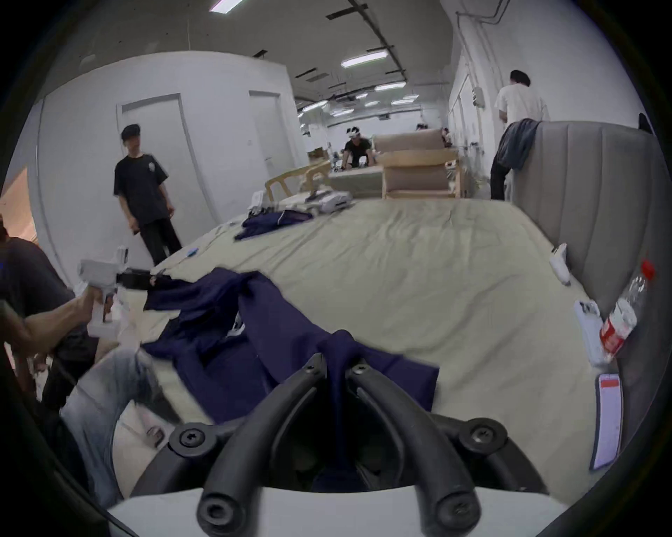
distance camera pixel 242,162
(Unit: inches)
94.5in or so.
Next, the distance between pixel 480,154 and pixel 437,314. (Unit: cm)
I'd say 457.5cm.
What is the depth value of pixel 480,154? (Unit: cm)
It's 293.5cm away.
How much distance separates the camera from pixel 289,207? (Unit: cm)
Roughly 117.8cm.
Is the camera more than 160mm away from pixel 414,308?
yes
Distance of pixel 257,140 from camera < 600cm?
yes
